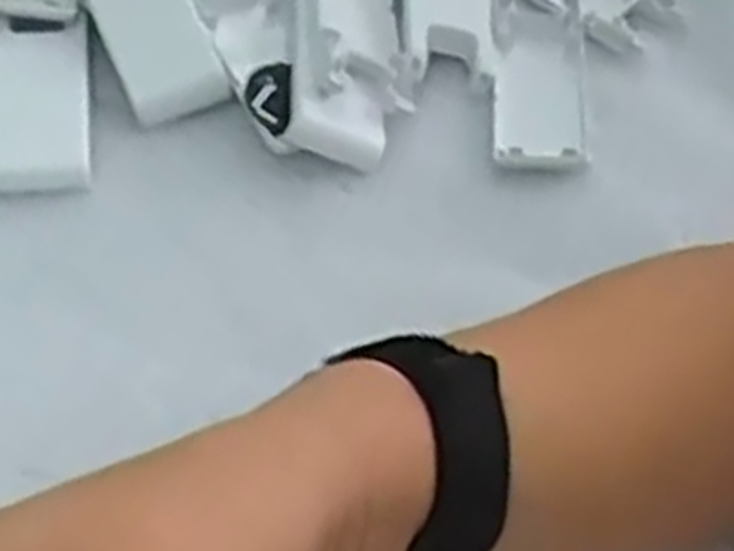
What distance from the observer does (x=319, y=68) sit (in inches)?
19.14

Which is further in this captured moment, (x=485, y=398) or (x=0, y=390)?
(x=0, y=390)

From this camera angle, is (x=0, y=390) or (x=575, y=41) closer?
(x=0, y=390)

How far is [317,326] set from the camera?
0.461 m

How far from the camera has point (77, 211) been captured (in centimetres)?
47.5

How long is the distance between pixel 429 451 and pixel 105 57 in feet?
0.883

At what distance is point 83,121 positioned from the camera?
0.495 m

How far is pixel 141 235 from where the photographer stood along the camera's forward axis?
472mm

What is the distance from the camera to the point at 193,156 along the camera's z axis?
0.494 metres

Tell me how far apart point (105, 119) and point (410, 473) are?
9.87 inches

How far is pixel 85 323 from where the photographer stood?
45.1 cm

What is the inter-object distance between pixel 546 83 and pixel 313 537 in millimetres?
281

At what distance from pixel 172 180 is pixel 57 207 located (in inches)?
1.69

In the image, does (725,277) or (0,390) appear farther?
(0,390)

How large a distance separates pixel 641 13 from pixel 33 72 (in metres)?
0.255

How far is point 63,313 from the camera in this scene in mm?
451

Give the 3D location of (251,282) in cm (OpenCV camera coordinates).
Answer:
(-4.2, 0.3, 47.0)

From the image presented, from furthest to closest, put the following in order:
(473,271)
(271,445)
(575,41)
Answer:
(575,41), (473,271), (271,445)

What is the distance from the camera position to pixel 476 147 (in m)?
0.496

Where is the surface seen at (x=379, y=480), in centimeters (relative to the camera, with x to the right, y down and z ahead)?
(0.3, 4.8, 29.7)

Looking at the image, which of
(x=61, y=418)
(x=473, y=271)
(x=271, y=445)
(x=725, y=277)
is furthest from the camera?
(x=473, y=271)

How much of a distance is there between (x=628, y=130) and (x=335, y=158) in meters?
0.120

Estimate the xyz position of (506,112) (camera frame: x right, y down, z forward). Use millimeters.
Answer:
(56, -65, 504)
